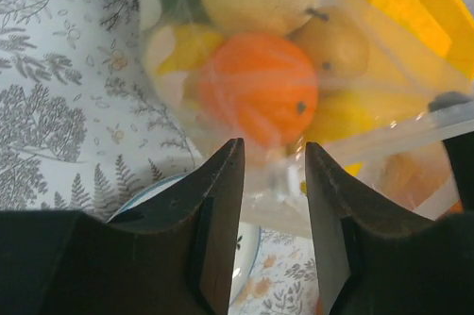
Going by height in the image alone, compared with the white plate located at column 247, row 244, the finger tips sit higher.
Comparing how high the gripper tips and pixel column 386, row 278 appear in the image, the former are higher.
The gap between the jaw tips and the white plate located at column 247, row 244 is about 34.1 centimetres.
